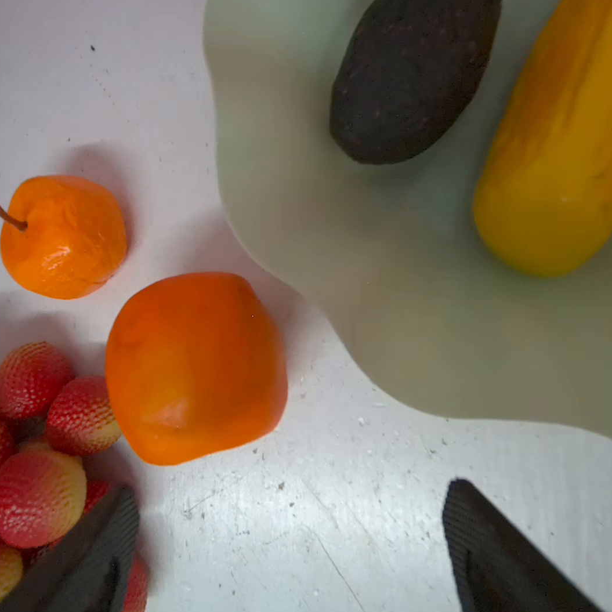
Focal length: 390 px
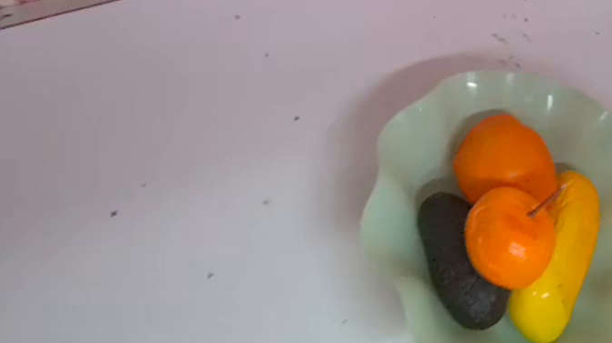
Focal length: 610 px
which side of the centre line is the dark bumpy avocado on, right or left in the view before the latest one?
Right
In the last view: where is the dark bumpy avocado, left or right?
Right
